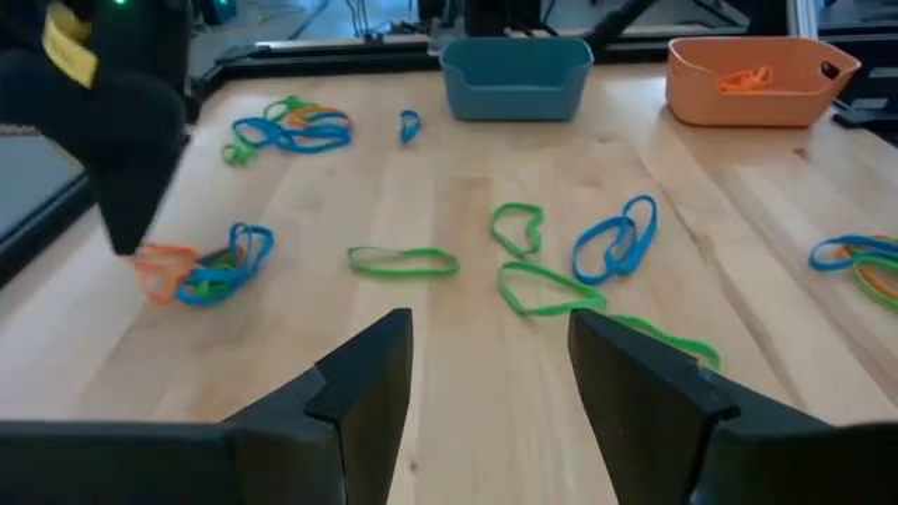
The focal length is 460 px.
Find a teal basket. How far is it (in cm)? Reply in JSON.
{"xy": [515, 77], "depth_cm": 53.2}
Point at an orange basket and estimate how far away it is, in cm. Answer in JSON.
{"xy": [737, 65], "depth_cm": 49.0}
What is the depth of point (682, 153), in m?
0.418
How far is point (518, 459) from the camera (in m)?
0.209
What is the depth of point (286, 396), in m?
0.065
